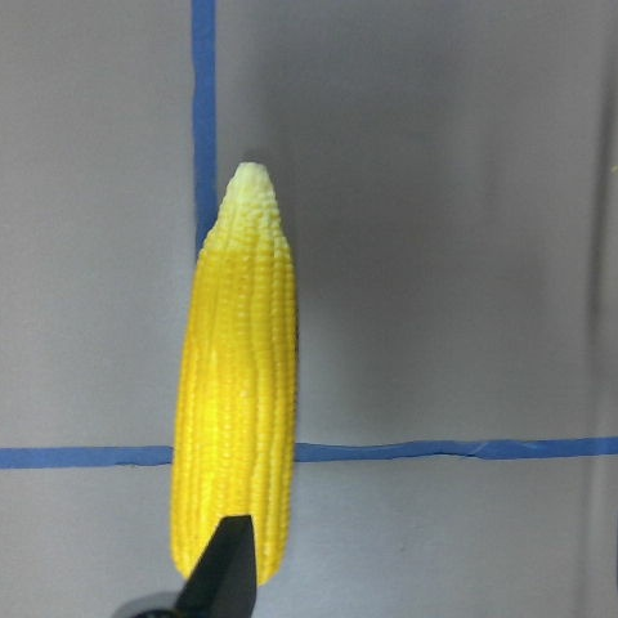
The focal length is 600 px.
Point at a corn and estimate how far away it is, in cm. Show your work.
Position in the image: (237, 385)
Opposite edges: (182, 369), (295, 376)
Apparent size = sqrt((295 - 182)^2 + (376 - 369)^2) = 113 px
Physical size ≈ 4.8 cm
Distance = focal length * physical size / apparent size = 600 * 4.8 / 113 = 25.5 cm
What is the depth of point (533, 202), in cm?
30.1
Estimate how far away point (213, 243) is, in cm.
24.7
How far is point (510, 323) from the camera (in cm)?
31.3
